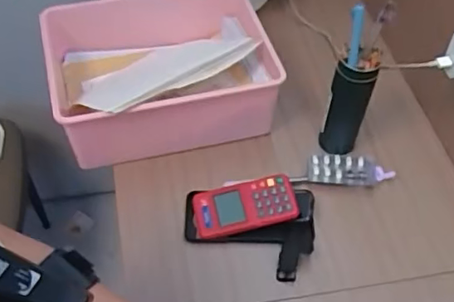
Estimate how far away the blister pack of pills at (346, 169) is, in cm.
75.2
